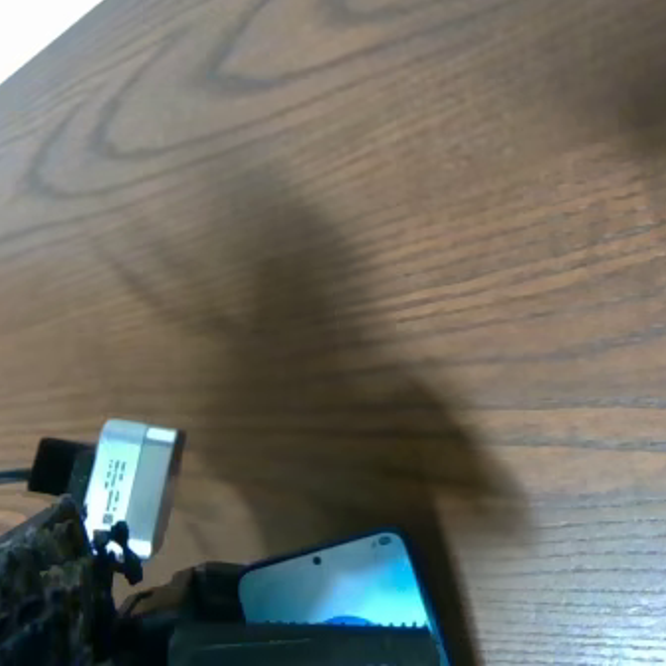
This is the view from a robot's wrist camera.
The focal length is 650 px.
Is the gripper going to be short of the phone even after moving 3 in in the direction it points? Reply YES or NO.

YES

How big a vertical shift, in the gripper's frame, aims the gripper at the phone? [inches] A rough figure will do.

You need 5 in down.

